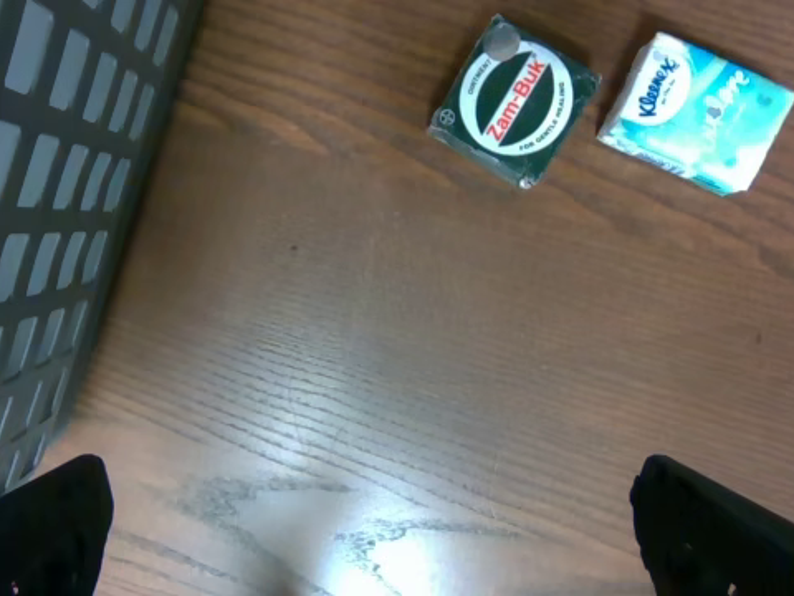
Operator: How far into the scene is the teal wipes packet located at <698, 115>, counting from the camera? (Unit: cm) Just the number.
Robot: 25.8
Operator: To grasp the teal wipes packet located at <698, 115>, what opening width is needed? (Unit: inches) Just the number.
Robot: 2.9
